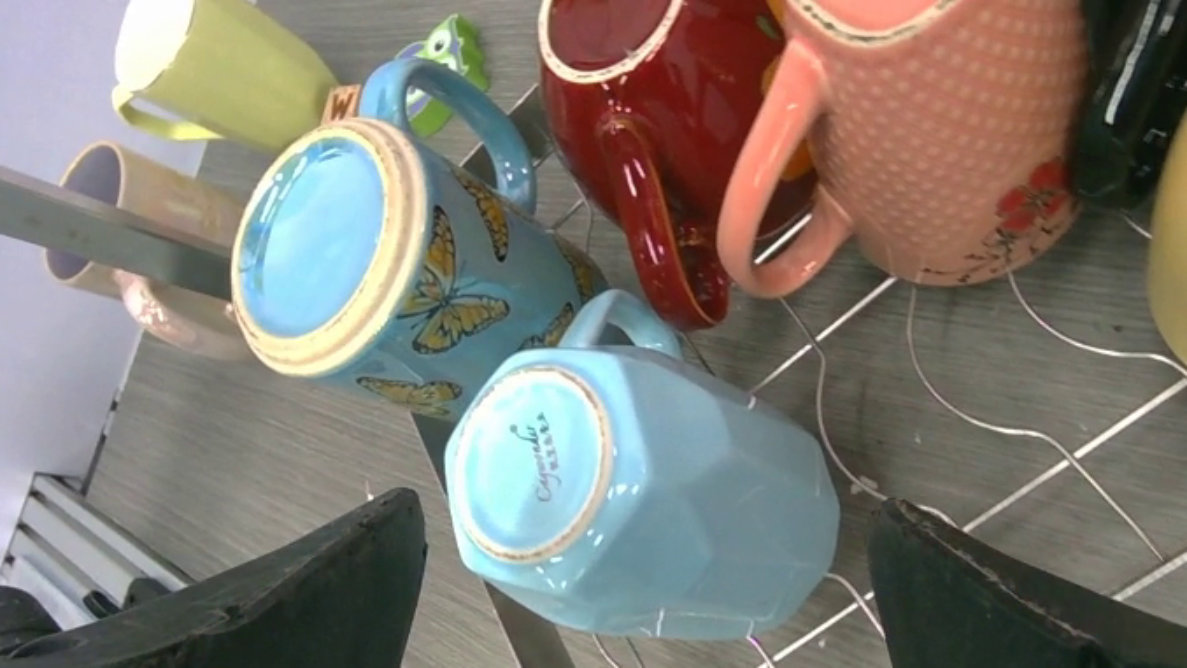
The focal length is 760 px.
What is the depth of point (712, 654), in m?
0.315
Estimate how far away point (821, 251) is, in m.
0.241
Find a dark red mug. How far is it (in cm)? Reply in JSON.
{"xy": [654, 58], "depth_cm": 22.4}
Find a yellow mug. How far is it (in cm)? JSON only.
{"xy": [211, 62], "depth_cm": 42.8}
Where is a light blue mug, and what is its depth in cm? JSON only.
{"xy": [644, 500], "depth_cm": 16.6}
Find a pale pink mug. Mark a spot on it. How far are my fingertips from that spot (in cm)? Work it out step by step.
Where the fingertips would meet: pixel (643, 515), depth ≈ 14.9 cm
Pale pink mug: pixel (928, 85), depth ≈ 16.8 cm
Forward = object depth − fingertip depth = 16.8 − 14.9 = 1.9 cm
Right of the fingertips ≈ 6.3 cm
Down from the fingertips ≈ -9.3 cm
Total distance = √(forward² + right² + down²) = √(1.9² + 6.3² + (-9.3)²) = 11.4 cm
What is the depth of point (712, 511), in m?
0.180
